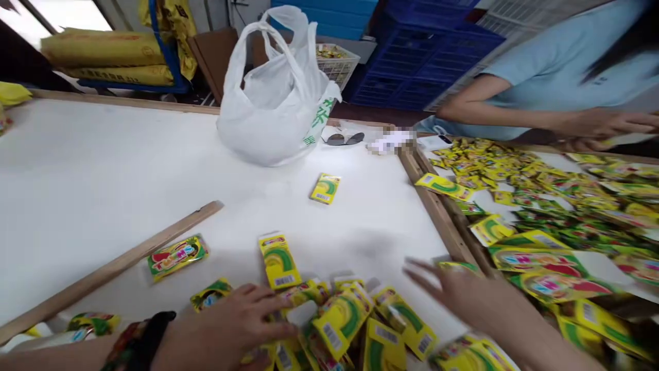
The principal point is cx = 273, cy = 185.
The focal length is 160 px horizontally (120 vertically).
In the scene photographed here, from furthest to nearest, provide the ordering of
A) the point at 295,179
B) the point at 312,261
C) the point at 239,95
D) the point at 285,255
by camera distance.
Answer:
the point at 295,179 → the point at 312,261 → the point at 285,255 → the point at 239,95

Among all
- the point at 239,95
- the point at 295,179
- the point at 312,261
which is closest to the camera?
the point at 239,95

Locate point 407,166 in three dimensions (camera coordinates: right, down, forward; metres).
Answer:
(0.440, -0.082, 0.530)

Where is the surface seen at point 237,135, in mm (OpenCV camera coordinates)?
(-85, -152, 373)

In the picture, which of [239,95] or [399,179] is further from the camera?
[399,179]

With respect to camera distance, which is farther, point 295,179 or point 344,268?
point 295,179

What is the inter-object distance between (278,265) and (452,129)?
0.95 m

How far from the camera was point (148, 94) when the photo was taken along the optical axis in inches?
55.05

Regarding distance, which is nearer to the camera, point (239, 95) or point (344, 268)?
point (239, 95)

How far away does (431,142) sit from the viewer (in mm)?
573

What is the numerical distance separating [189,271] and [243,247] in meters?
0.11

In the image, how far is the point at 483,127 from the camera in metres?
0.58

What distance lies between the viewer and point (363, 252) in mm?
360

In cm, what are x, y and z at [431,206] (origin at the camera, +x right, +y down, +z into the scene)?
(42.6, 7.4, 43.6)

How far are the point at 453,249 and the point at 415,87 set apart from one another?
2.35m

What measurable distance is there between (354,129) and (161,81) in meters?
1.62

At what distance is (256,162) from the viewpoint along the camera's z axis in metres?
0.45

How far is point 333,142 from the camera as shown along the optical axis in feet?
1.76

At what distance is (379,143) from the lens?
56.7 centimetres

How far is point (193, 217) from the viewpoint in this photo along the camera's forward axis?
34.8 cm

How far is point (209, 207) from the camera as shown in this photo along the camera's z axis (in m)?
0.37

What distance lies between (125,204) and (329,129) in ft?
2.81

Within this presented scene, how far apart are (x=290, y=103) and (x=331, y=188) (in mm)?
281
